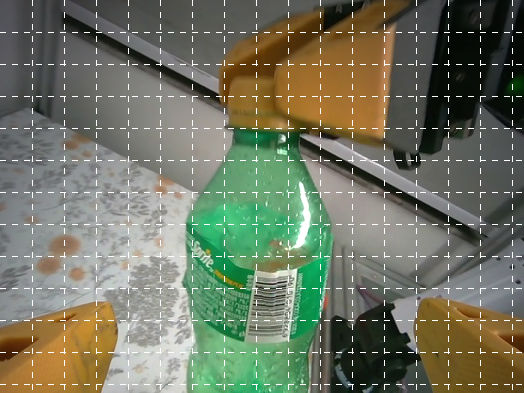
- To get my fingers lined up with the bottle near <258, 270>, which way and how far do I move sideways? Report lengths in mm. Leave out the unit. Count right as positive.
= -2
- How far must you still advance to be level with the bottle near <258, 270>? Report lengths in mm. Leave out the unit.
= 18
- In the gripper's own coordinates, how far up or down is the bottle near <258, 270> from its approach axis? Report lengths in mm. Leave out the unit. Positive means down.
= -3
